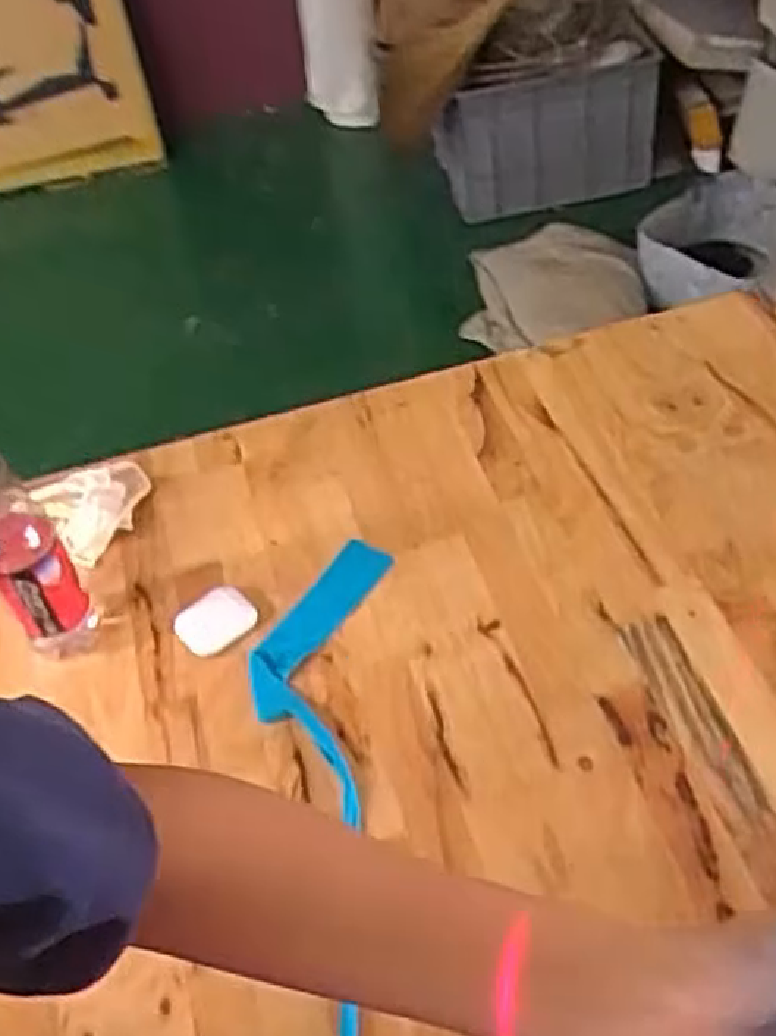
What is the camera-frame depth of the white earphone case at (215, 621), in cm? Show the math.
Edge pixels: (183, 645), (248, 598)
Actual size across the line of sight ≈ 5.8 cm
Apparent size = √((248 - 183)² + (645 - 598)²) = 80 px
Focal length ≈ 1100 px
Depth = focal length × actual size / apparent size = 1100 × 5.8 / 80 = 79.8 cm
